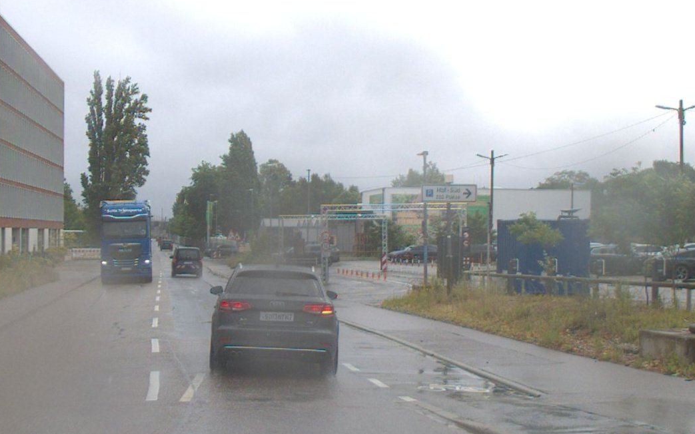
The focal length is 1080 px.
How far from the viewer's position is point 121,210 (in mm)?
53091

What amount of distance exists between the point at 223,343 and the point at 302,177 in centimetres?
1748

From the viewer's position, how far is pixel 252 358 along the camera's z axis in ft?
44.9

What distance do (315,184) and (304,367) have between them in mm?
17315

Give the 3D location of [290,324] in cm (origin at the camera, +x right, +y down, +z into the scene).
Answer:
(-72, 131, 1374)

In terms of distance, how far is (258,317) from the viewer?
1335 centimetres

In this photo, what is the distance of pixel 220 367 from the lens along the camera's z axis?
44.7 feet

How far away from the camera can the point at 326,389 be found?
42.8ft

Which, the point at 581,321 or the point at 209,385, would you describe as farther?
the point at 581,321

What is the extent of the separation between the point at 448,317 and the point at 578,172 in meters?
7.47

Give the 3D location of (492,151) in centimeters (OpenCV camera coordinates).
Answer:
(407, -176, 3081)

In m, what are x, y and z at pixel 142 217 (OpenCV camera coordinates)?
(-10.25, 0.00, 53.18)

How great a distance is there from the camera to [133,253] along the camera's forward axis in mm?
52976

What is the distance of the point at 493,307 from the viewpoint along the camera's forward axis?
24.8m

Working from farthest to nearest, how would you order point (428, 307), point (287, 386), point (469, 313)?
point (428, 307) → point (469, 313) → point (287, 386)

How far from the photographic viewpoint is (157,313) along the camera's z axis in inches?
1056

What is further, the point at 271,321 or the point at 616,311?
the point at 616,311

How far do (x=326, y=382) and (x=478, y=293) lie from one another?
16272 millimetres

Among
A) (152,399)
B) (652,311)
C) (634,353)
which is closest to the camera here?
(152,399)

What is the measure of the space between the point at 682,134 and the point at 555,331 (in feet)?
129

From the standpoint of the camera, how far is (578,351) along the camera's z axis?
57.5 feet

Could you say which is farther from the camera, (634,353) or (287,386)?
(634,353)

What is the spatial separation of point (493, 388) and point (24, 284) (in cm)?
3344
